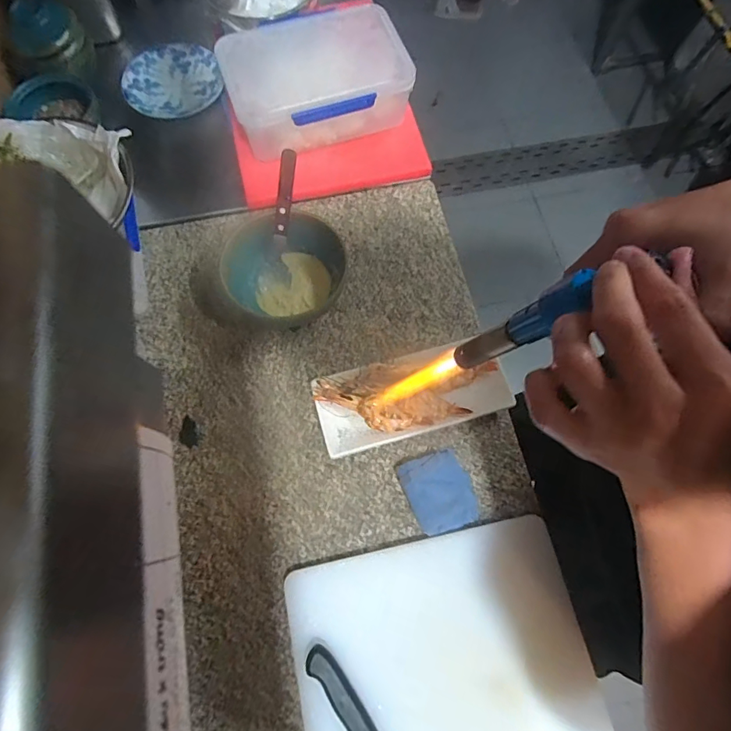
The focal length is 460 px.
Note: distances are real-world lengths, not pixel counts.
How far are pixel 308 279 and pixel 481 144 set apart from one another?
6.035ft

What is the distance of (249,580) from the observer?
0.518 m

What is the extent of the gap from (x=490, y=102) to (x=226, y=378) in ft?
6.579

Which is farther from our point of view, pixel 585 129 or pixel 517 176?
pixel 585 129

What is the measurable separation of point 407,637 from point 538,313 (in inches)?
16.11

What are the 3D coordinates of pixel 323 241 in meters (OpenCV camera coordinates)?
(-0.056, -0.164, 0.603)

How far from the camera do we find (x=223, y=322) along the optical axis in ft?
2.046

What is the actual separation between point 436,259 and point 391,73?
264 millimetres

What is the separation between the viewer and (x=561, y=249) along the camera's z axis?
168.9 centimetres

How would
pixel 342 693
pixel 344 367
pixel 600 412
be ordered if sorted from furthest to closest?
pixel 344 367 > pixel 342 693 > pixel 600 412

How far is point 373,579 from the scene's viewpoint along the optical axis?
1.683 ft

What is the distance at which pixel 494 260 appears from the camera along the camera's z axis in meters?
1.667

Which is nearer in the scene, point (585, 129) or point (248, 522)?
point (248, 522)

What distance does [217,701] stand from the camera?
475 millimetres

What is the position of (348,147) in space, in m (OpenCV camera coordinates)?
(-0.026, -0.324, 0.679)

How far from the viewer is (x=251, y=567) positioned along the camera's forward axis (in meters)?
0.524

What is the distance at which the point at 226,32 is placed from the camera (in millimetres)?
653

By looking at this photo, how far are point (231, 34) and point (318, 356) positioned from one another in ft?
1.546

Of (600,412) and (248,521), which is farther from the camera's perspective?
(248,521)

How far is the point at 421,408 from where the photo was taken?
560mm

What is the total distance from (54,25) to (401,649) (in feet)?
3.162

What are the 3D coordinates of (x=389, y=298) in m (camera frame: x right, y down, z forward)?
(0.034, -0.093, 0.636)

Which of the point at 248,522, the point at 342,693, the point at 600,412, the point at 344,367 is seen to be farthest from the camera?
the point at 344,367
